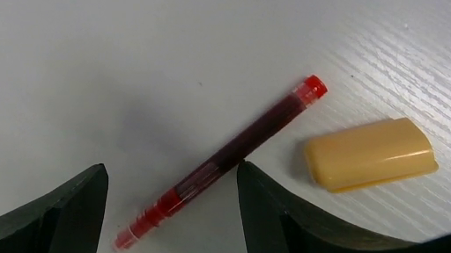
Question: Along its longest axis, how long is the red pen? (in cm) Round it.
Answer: 12

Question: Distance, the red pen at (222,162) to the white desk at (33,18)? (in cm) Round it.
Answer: 11

